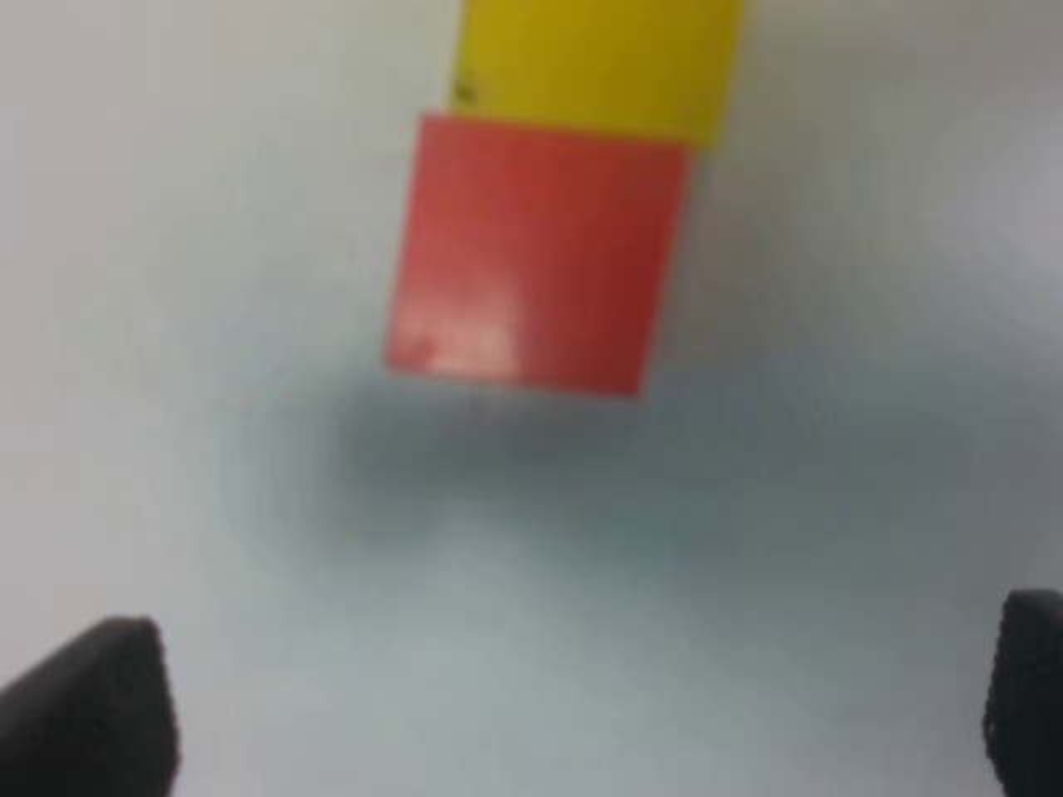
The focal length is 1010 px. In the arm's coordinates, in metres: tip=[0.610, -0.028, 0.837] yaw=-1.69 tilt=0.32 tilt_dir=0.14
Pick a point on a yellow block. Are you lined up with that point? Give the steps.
Yellow block: pixel (628, 67)
Spot straight below the gripper: (567, 525)
Offset right in the image: about 0.008 m
Offset up in the image: about 0.075 m
Image right, in the arm's axes = (cos(yaw), sin(yaw)) = (cos(-1.69), sin(-1.69)) = (-0.119, -0.993)
Image up, in the arm's axes = (-sin(yaw), cos(yaw)) = (0.993, -0.119)
Move = offset right * image right + offset up * image up = 0.008 * (-0.119, -0.993) + 0.075 * (0.993, -0.119) = (0.074, -0.017) m
Target = tip + move = (0.610, -0.028) + (0.074, -0.017) = (0.684, -0.045) m
Length of the move = sqrt(0.074^2 + (-0.017)^2) = 0.076 m
Lined up (within 0.02 m)? 0.076 >= 0.02, so no
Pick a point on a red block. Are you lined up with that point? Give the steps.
Red block: pixel (540, 233)
Spot straight below the gripper: (567, 525)
Offset right in the image: about -0.004 m
Offset up in the image: about 0.052 m
Image right, in the arm's axes = (cos(yaw), sin(yaw)) = (cos(-1.69), sin(-1.69)) = (-0.119, -0.993)
Image up, in the arm's axes = (-sin(yaw), cos(yaw)) = (0.993, -0.119)
Move = offset right * image right + offset up * image up = -0.004 * (-0.119, -0.993) + 0.052 * (0.993, -0.119) = (0.052, -0.002) m
Target = tip + move = (0.610, -0.028) + (0.052, -0.002) = (0.662, -0.030) m
Length of the move = sqrt(0.052^2 + (-0.002)^2) = 0.052 m
Lined up (within 0.02 m)? 0.052 >= 0.02, so no
